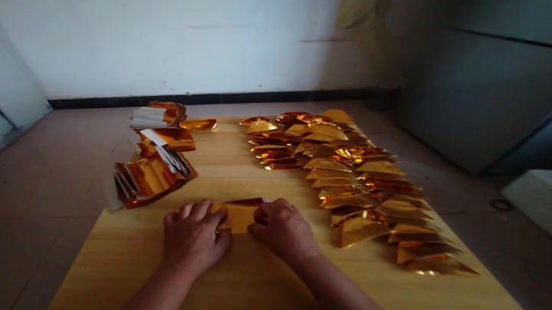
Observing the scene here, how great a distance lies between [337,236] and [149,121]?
0.492 m

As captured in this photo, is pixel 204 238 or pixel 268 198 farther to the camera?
pixel 268 198

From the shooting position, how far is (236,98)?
1.806 m

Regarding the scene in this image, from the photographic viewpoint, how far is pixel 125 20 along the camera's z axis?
106.1 cm

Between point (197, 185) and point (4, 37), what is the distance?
5.623 ft

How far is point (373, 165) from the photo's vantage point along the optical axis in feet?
1.961

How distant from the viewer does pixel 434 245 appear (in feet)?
1.618

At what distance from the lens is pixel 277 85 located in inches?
65.18

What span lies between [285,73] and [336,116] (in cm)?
98.9

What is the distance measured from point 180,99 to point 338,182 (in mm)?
1497

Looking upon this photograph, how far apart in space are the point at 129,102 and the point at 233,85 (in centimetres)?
89.9

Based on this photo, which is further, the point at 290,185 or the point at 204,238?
the point at 290,185

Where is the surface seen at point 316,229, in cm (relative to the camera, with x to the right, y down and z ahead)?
(5.9, 15.7, 48.4)

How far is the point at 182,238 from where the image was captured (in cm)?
39.1

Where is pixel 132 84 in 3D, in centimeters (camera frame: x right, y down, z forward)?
(-96.4, -61.7, 139.8)

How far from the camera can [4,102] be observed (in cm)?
108.5

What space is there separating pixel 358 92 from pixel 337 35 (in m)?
0.601

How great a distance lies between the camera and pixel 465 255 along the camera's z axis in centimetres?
49.6

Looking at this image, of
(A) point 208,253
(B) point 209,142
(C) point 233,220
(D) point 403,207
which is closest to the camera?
(A) point 208,253

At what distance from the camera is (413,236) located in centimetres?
49.6

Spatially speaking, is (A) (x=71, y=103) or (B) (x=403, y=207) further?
(A) (x=71, y=103)

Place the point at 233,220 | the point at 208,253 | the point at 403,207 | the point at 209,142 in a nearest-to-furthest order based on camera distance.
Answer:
the point at 208,253 → the point at 233,220 → the point at 403,207 → the point at 209,142

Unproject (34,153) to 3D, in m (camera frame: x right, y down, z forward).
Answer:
(-1.519, 0.022, 1.283)
